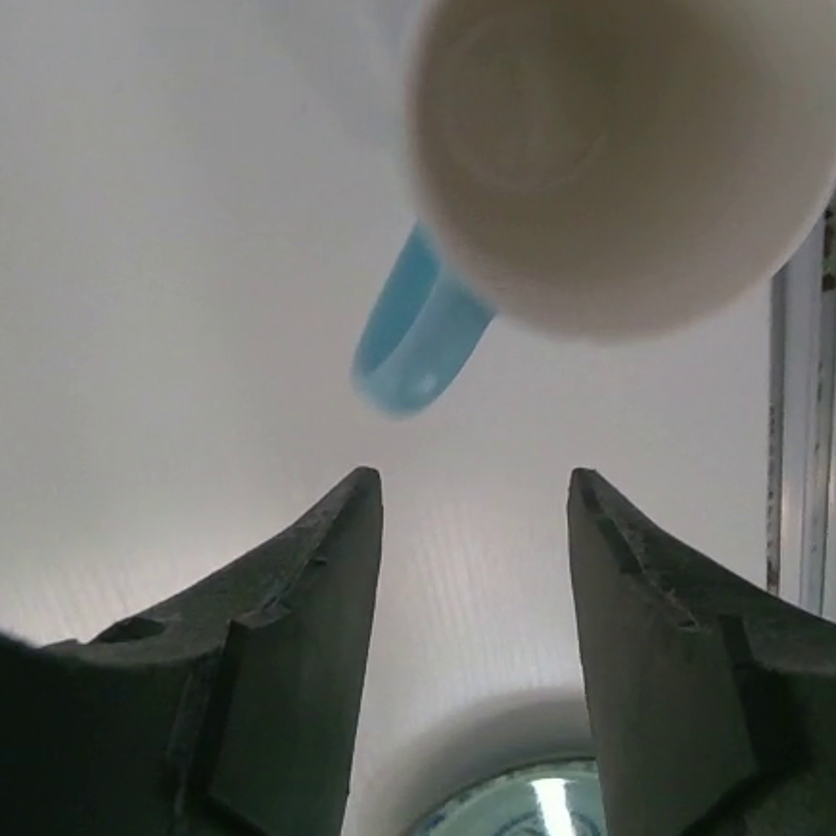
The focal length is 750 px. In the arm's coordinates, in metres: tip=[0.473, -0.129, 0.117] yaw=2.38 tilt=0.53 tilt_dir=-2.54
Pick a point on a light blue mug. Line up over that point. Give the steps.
Light blue mug: at (626, 146)
Where the gripper would land: (433, 328)
Gap right in the image ≈ 0.055 m
Gap up in the image ≈ 0.058 m
Image right, in the arm's axes = (cos(yaw), sin(yaw)) = (cos(2.38), sin(2.38)) = (-0.724, 0.690)
Image up, in the arm's axes = (-sin(yaw), cos(yaw)) = (-0.690, -0.724)
Move = gap right · image right + gap up · image up = 0.055 · (-0.724, 0.690) + 0.058 · (-0.690, -0.724) = (-0.080, -0.004) m
Target = tip + move = (0.473, -0.129) + (-0.080, -0.004) = (0.393, -0.133) m
Length of the move = √((-0.080)² + (-0.004)²) = 0.080 m
Lined up to begin with (within 0.02 m)? 0.080 ≥ 0.02, so no
